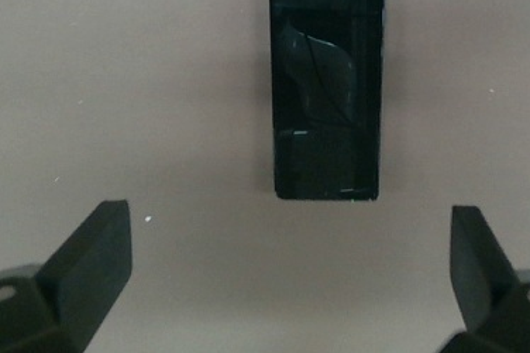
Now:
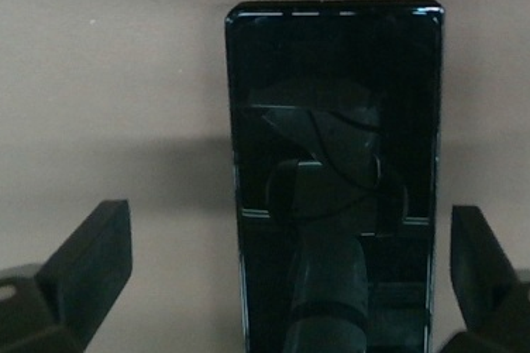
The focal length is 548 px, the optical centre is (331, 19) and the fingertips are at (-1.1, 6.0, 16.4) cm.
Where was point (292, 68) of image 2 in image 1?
[305, 9]
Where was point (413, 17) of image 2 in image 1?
out of view
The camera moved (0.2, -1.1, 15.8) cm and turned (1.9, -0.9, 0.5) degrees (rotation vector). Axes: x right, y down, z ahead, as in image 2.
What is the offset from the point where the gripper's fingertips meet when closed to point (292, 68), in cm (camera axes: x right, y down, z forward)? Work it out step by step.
Same point in image 1: (305, 9)
Lens distortion: small
With the camera's turn undone = (305, 9) rotated by (-1.9, 0.9, -0.5) degrees = (314, 27)
Shift in y = 27 - 68 = -41 px
Pixels from centre = 27 - 19 = 8 px
Depth = (focal length × move down - pixels from centre × move ahead) / shift = (548 × (-1.1) - 8 × 15.8) / (-41) = (-602.8 - 126.4) / (-41) = -729.2 / (-41) = 17.8 cm
Right of the camera = (x - centre x) × depth / focal length = (292 - 331) × 17.8 / 548 = -1.3 cm
Down from the camera = (y - centre y) × depth / focal length = (68 - 19) × 17.8 / 548 = 1.6 cm
From the fingertips = (right, down, depth) - fingertips = (-1.3, 1.6, 17.8) - (-1.1, 6.0, 16.4) = (-0.2, -4.4, 1.4) cm
Would closing now pinch that exact spot? no
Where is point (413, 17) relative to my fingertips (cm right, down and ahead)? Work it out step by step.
Same point in image 1: out of view, so can't triangulate
Estimated depth ≈ 17.2 cm
Right of the camera = (x - centre x) × depth / focal length = (413 - 331) × 17.2 / 548 = 2.6 cm
Down from the camera = (y - centre y) × depth / focal length = (17 - 19) × 17.2 / 548 = -0.1 cm
From the fingertips = (right, down, depth) - fingertips = (2.6, -0.1, 17.2) - (-1.1, 6.0, 16.4) = (3.7, -6.1, 0.8) cm
Would closing now pinch that exact spot? no
